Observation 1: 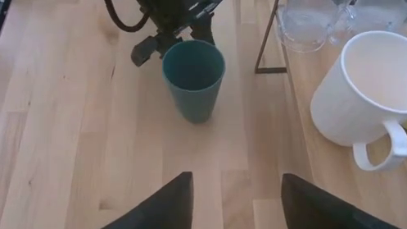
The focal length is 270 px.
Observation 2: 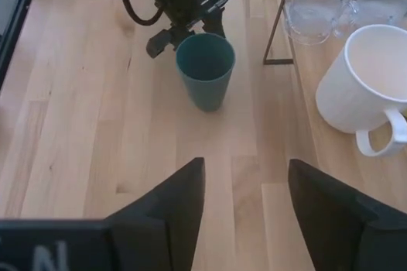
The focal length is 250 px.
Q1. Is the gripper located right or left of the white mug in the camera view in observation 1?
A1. Left.

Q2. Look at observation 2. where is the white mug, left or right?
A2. Right.

